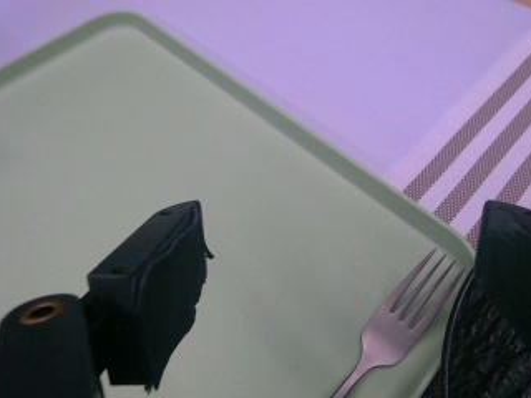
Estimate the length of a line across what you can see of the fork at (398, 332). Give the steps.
Real size ~ 2.4 cm
Edge pixels: (373, 313), (414, 344)
Size in pixels = sqrt((414 - 373)**2 + (344 - 313)**2) = 51 px
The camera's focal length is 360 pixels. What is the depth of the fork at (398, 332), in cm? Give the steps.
Distance = focal length * real size / size in pixels = 360 * 2.4 / 51 = 16.9 cm
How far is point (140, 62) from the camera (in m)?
0.30
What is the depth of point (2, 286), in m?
0.20
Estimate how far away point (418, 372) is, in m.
0.17
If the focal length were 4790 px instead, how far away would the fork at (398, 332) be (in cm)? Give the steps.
Distance = focal length * real size / size in pixels = 4790 * 2.4 / 51 = 225.4 cm
